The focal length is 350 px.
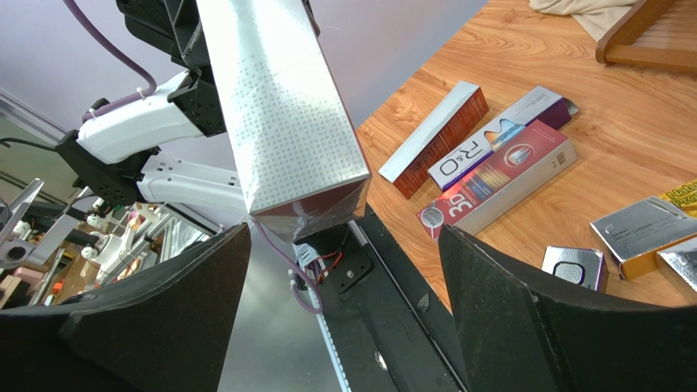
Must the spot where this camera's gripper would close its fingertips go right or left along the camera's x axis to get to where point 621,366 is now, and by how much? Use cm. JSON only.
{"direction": "right", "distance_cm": 4.4}

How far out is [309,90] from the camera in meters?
0.122

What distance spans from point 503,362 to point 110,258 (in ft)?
4.734

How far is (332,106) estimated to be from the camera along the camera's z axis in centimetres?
11.9

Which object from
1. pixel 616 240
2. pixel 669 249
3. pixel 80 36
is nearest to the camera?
pixel 669 249

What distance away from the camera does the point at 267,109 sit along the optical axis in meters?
0.122

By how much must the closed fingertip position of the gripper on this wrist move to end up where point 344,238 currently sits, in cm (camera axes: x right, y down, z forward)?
(0.1, 5.6, 43.4)

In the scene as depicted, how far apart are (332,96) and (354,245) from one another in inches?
18.22

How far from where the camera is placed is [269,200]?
4.38 inches

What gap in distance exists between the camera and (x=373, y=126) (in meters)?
0.747

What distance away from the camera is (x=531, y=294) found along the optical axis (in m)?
0.077

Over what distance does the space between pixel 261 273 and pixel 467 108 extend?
1.588 ft

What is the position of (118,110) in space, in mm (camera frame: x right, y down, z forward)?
(-269, -101, 415)

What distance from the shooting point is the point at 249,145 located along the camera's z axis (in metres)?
0.118

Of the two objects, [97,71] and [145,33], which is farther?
[97,71]

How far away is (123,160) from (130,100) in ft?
0.301

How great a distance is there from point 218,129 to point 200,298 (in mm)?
298

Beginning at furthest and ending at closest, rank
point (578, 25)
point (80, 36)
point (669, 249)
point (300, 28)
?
point (80, 36) → point (578, 25) → point (669, 249) → point (300, 28)

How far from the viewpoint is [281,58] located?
0.128 metres

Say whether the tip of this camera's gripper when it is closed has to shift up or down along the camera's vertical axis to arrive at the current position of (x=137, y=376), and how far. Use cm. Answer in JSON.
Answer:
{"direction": "down", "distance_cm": 2.1}

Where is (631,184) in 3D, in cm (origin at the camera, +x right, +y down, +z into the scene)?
(30.1, -1.1, 36.4)

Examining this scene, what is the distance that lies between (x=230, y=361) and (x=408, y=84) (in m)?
0.639

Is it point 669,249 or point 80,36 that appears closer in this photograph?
point 669,249

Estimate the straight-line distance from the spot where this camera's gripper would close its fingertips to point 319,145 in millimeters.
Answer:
49

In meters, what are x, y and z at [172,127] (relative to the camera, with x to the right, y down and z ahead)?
(-0.189, -0.074, 0.386)

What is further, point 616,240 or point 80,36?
point 80,36

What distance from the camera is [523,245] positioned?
1.317ft
